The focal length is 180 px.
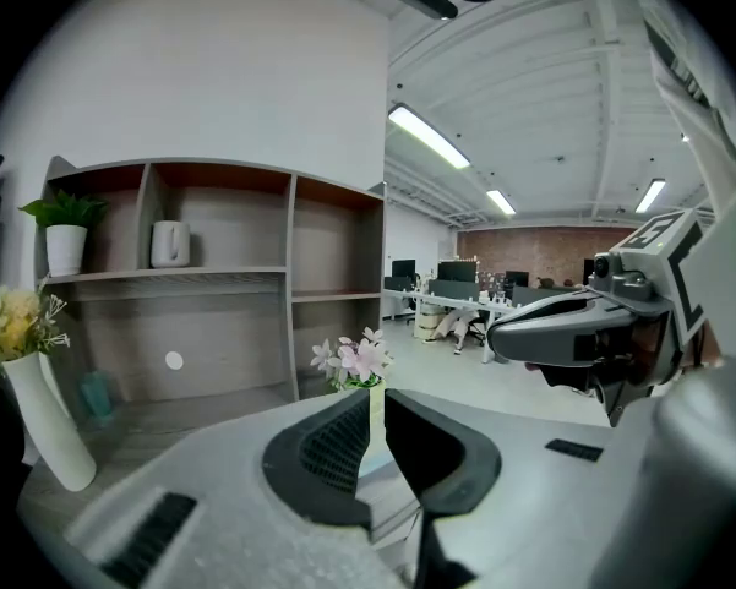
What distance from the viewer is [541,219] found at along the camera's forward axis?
3.255 m

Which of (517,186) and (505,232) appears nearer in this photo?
(517,186)

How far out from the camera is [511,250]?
12.822ft

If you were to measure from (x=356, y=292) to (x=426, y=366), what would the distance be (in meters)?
1.837

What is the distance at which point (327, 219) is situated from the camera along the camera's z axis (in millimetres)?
536

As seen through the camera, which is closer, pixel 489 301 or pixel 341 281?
pixel 341 281

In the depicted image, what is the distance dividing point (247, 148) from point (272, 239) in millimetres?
262

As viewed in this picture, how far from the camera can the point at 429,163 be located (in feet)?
8.064

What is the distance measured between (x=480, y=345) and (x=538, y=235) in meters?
3.321

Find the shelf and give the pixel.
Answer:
(216, 274)

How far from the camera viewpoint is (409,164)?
2.562 metres

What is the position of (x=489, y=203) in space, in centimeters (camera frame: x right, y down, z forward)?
(266.2, -204.0, 342.1)

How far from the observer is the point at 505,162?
2.017m

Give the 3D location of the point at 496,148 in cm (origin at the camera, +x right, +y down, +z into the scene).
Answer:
(170.3, -199.4, 180.5)

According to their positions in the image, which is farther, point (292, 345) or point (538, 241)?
point (538, 241)

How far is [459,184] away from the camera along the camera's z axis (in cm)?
291.3

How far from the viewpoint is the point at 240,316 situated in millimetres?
428

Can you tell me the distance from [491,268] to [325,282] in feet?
16.805
